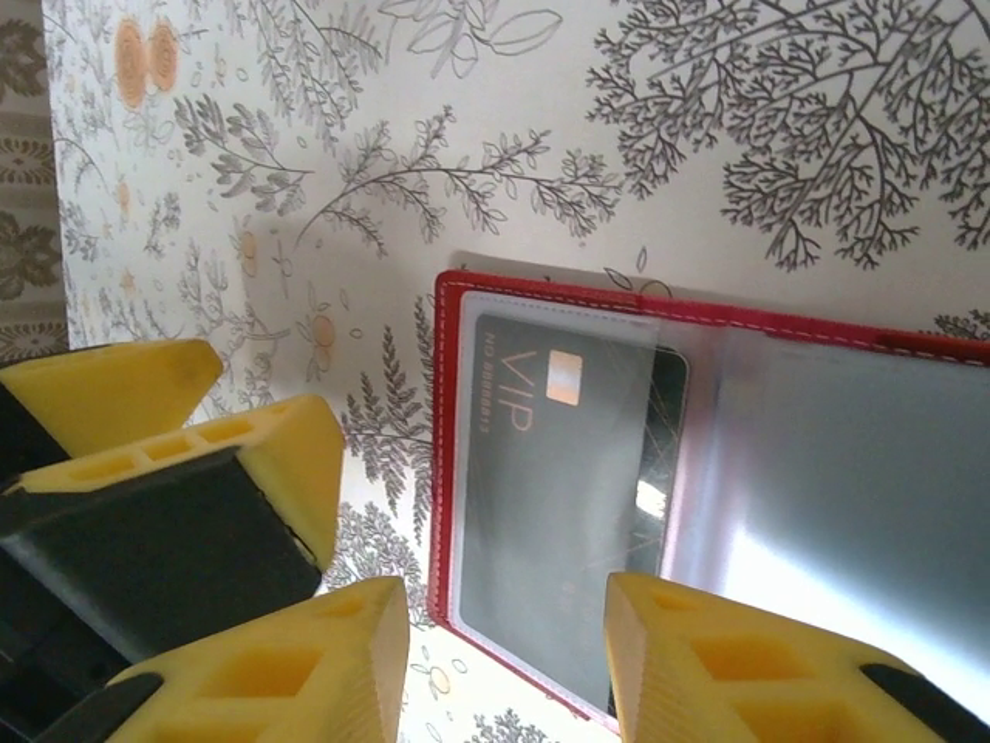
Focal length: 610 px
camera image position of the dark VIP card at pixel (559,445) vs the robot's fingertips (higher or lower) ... Higher
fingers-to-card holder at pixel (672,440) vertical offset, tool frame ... 7 millimeters up
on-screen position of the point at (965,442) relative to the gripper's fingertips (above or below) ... Above
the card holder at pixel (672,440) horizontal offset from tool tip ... 34 millimeters to the right
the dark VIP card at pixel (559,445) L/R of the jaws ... Right
